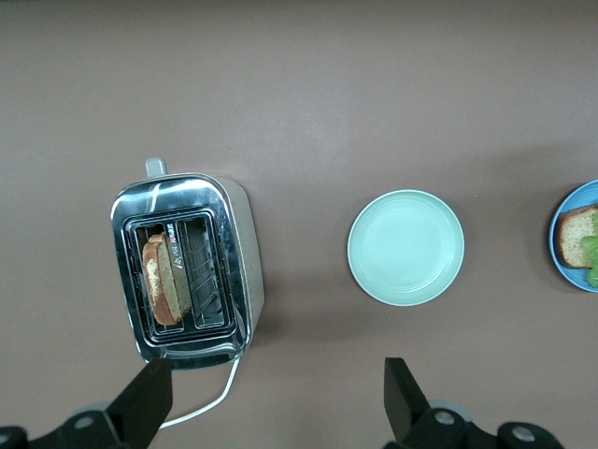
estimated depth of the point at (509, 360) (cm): 65.3
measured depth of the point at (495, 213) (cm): 62.5
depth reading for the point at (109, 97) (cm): 60.2
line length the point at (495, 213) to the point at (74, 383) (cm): 81.2
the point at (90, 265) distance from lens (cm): 63.1
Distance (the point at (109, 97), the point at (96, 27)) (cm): 11.3
